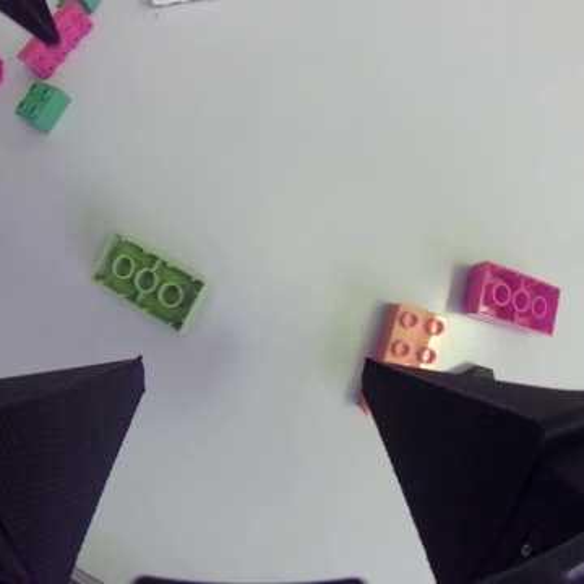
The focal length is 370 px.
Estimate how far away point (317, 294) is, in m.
0.207
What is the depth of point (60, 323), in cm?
21.7
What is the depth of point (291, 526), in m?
0.195
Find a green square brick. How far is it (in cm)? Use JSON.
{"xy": [145, 278], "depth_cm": 19.8}
